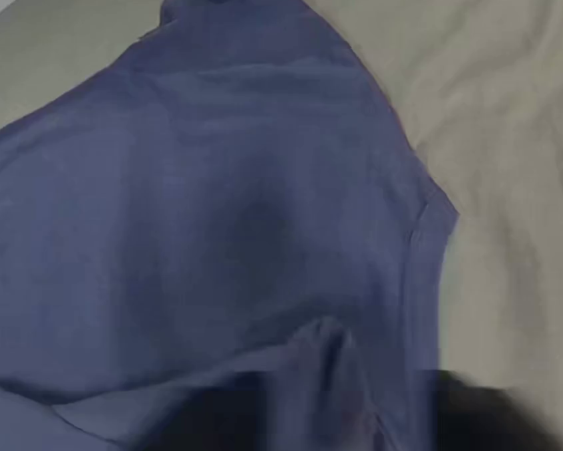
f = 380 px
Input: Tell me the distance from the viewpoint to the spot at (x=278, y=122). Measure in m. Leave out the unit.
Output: 0.23
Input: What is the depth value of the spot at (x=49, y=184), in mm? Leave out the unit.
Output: 273
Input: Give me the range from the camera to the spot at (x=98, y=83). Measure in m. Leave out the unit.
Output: 0.31
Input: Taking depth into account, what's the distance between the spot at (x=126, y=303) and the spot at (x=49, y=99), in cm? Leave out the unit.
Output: 28
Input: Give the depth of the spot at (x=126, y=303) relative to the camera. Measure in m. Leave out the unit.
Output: 0.21
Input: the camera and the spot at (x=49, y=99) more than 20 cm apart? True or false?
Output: True
